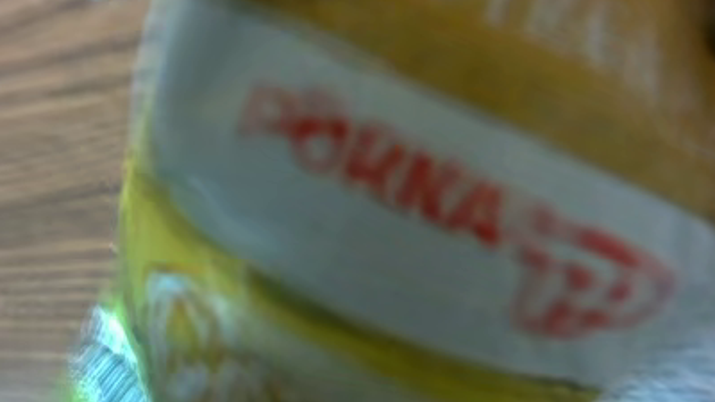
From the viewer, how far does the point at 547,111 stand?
3.07 inches

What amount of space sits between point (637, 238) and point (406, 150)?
0.03 meters

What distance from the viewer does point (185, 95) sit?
3.48 inches

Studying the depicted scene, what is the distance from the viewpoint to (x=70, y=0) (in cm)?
10.2

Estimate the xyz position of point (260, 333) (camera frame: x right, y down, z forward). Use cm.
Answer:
(-1.3, 1.8, 7.6)

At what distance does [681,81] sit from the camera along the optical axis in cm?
8.0

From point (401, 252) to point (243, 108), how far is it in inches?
1.19

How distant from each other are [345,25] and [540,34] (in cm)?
2.5

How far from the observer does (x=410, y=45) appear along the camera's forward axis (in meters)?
0.08

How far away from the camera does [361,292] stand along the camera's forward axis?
0.08 metres

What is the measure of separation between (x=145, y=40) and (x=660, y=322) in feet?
0.31

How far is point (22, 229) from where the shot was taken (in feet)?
0.41

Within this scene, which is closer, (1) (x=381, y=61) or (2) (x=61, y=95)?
(1) (x=381, y=61)

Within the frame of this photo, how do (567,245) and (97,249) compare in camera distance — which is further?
(97,249)

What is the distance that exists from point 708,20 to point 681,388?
0.06 metres

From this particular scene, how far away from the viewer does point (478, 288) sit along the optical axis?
3.21 inches

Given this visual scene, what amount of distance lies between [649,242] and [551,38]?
0.03m

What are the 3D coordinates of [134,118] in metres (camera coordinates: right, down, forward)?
(-0.042, -0.016, 0.107)

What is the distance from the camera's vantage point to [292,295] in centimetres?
7.9

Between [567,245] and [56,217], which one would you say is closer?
[567,245]

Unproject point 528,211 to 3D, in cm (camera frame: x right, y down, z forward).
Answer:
(2.2, 0.2, 8.0)
